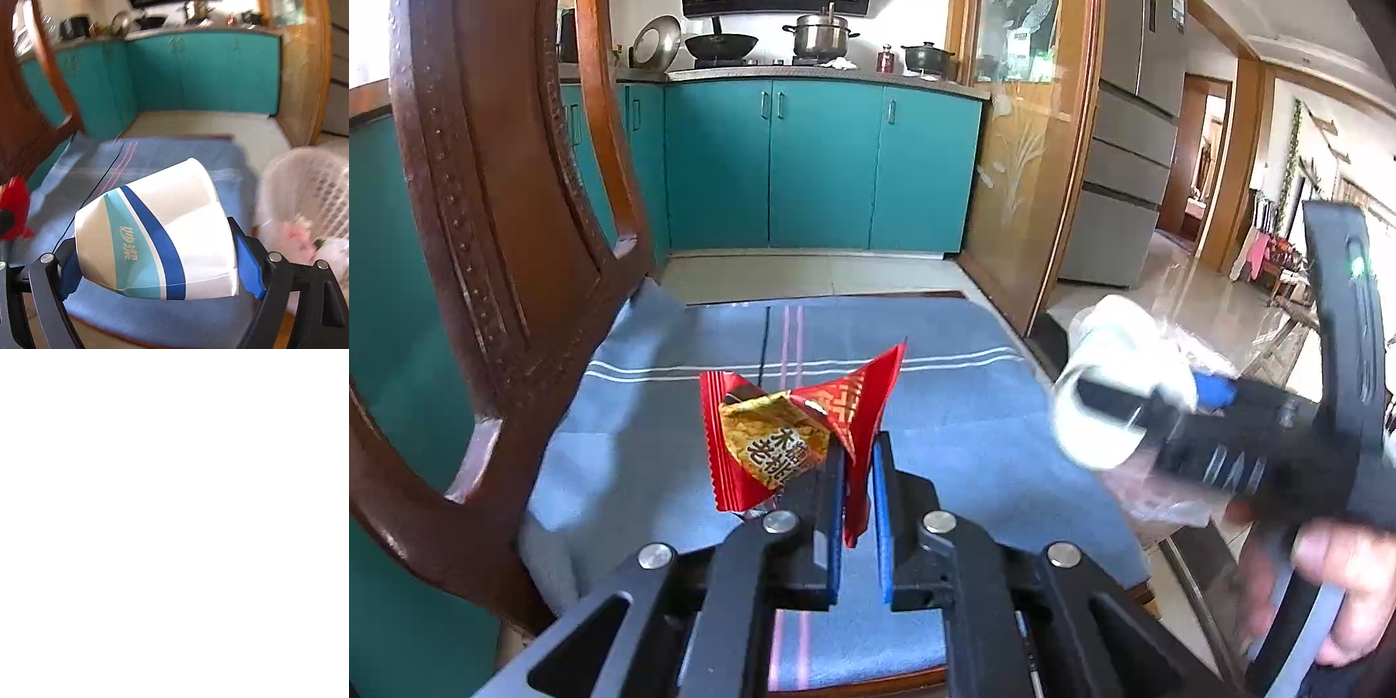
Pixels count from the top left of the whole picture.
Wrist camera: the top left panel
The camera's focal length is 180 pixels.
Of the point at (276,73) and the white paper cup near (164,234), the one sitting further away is the point at (276,73).
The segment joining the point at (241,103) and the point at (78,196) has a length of 1488 mm.
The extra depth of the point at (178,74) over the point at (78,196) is 1041 mm.
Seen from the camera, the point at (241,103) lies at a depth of 1416 mm.
